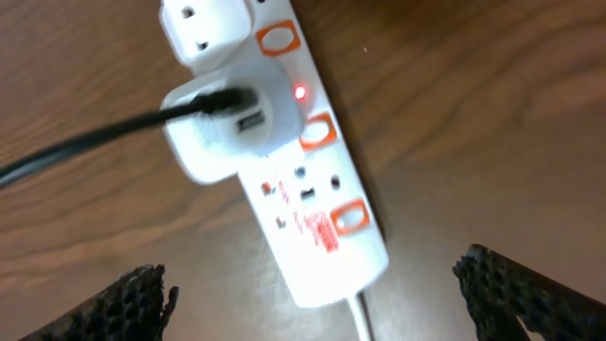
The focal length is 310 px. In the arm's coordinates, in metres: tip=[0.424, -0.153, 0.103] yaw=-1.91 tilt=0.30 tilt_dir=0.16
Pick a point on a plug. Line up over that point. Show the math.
Plug: at (220, 142)
Going straight down, the gripper lands at: (322, 205)
Offset right in the image ≈ -0.045 m
Offset up in the image ≈ 0.038 m
Image right, in the arm's axes = (cos(yaw), sin(yaw)) = (cos(-1.91), sin(-1.91)) = (-0.333, -0.943)
Image up, in the arm's axes = (-sin(yaw), cos(yaw)) = (0.943, -0.333)
Move = offset right · image right + offset up · image up = -0.045 · (-0.333, -0.943) + 0.038 · (0.943, -0.333) = (0.051, 0.030) m
Goal = tip + move = (0.424, -0.153) + (0.051, 0.030) = (0.475, -0.123) m
Length of the move = √(0.051² + 0.030²) = 0.059 m
Lined up to begin with (within 0.02 m)? 0.059 ≥ 0.02, so no
